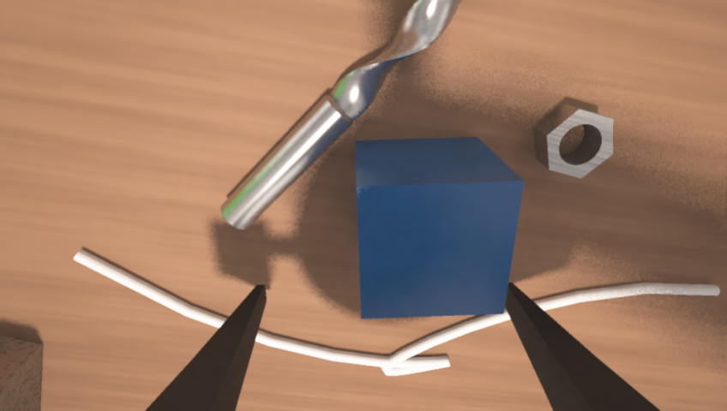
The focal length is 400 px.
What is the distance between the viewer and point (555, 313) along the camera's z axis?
0.160 m

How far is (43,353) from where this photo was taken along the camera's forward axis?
16.3 cm

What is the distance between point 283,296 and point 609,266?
4.91 inches

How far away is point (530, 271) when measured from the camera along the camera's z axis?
0.496 ft

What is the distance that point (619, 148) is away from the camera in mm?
131

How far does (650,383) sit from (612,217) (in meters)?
0.092

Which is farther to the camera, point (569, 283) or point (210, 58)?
point (569, 283)

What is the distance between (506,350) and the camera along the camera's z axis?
0.551 ft

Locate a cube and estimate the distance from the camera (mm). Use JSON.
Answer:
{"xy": [434, 227], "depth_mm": 98}

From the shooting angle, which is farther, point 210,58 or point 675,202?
point 675,202

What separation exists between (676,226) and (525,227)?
0.055 meters

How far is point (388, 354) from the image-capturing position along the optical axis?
16.7 cm

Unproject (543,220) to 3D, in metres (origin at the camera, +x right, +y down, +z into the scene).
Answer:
(0.064, 0.005, 0.142)

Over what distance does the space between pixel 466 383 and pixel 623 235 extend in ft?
0.290

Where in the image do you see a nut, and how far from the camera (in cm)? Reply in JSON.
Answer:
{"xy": [587, 148], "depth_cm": 12.6}

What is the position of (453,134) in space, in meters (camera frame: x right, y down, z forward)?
(0.029, -0.023, 0.128)

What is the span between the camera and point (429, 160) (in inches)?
4.26

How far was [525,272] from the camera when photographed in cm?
15.1

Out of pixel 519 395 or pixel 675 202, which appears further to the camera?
pixel 519 395
